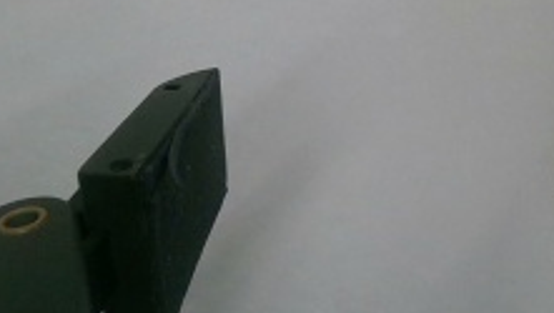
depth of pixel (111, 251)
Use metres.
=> approx. 0.073 metres
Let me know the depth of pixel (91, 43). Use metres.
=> approx. 0.164 metres
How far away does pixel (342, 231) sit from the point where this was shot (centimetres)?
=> approx. 16.1 centimetres
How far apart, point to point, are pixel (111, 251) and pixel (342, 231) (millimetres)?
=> approx. 97 millimetres
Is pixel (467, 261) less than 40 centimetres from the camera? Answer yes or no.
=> yes
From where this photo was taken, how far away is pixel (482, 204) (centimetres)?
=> approx. 17.6 centimetres
